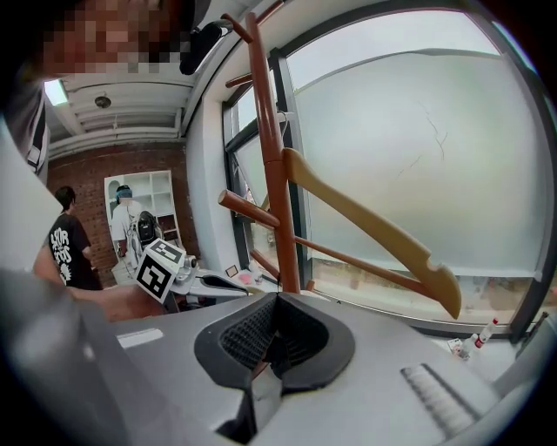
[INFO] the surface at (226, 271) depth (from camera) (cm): 143
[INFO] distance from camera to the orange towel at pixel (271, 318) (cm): Not in view.
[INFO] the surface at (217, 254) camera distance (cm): 143
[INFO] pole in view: True.
